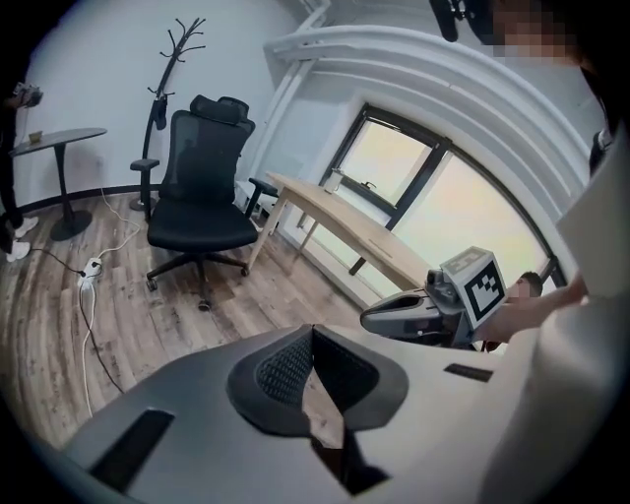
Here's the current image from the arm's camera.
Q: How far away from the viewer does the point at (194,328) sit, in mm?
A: 607 millimetres
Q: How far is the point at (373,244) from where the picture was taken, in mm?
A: 550 millimetres
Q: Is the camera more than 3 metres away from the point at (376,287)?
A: no
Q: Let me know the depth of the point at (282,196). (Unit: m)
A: 0.791 metres
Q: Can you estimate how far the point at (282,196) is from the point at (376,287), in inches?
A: 56.2 inches
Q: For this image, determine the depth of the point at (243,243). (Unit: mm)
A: 681 millimetres
